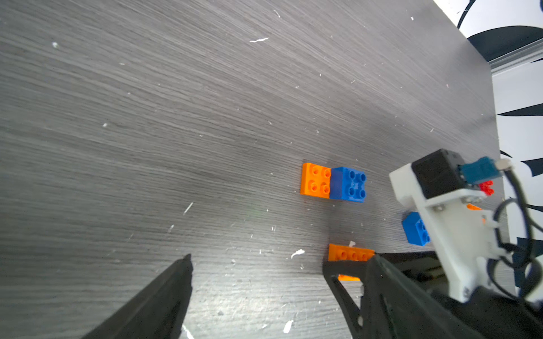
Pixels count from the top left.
(1) The gripper must shift which way to line up with the blue square seen at (348, 179), left or right? Use a full sentence.
Solution: In the photo, the blue square seen at (348, 179) is found to the right of the gripper.
(2) The gripper must shift which way to line up with the orange brick seen at (315, 174), left or right? Use a full sentence.
Solution: In the photo, the orange brick seen at (315, 174) is found to the right of the gripper.
(3) For this image, determine the depth of the orange brick seen at (315, 174). Give it in centimetres. Round it. Use a full sentence.
Solution: In camera coordinates, the orange brick seen at (315, 174) has a depth of 20 centimeters.
(4) Distance from the jaw tips to the blue square seen at (348, 179) along the approach axis, in centimetres? Round it. Use a full sentence.
Solution: Moving straight along its axis, the tool tip reaches the level of the blue square seen at (348, 179) after 11 centimeters.
